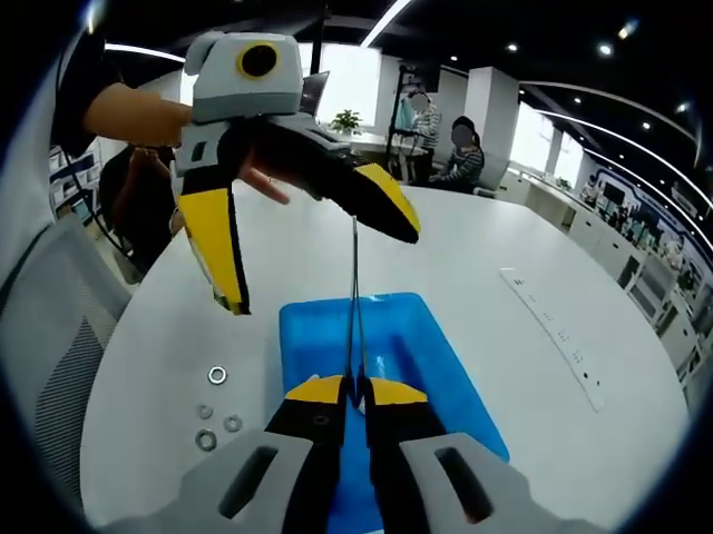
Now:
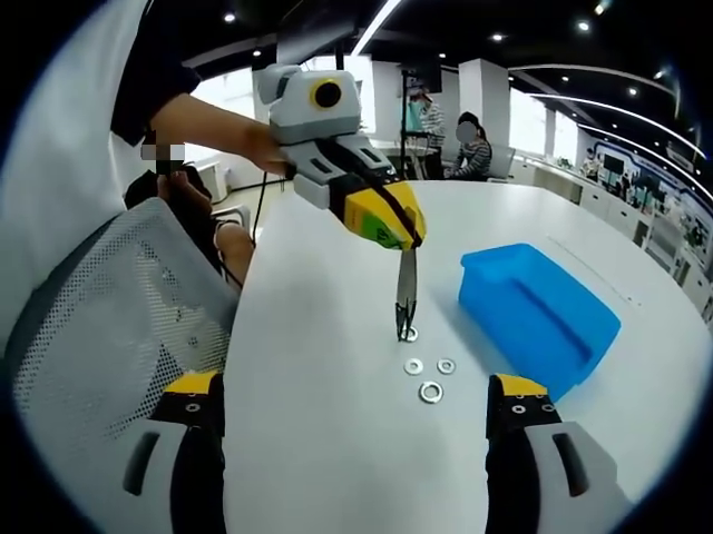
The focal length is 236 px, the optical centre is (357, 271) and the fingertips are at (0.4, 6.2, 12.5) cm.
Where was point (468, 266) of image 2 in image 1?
[282, 320]
